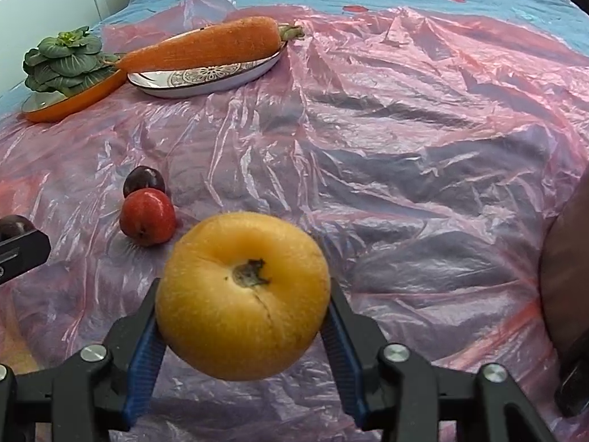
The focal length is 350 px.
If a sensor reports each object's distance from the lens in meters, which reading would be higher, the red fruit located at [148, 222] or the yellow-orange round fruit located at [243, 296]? the red fruit
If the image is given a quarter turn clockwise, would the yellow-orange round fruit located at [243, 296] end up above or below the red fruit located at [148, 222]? below
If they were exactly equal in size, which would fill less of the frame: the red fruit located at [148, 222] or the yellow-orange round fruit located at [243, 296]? the red fruit
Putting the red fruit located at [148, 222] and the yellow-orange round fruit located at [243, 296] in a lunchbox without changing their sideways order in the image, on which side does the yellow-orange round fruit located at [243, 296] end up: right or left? right
